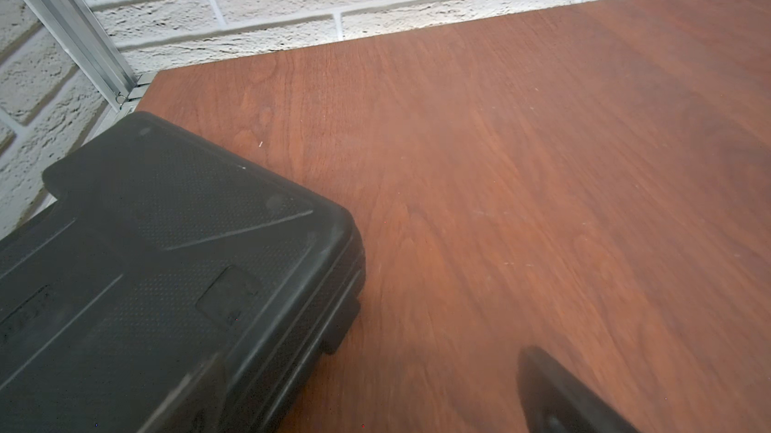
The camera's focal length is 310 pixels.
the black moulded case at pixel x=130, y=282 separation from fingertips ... 11 centimetres.
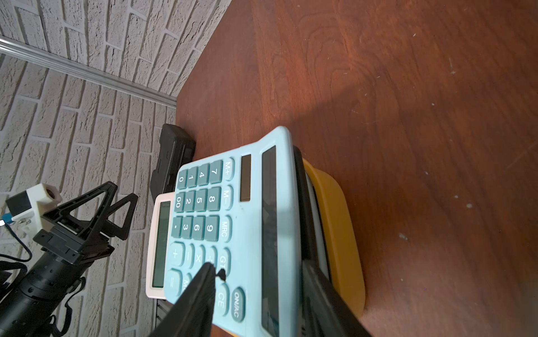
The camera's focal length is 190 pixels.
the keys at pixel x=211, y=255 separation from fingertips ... 5 centimetres.
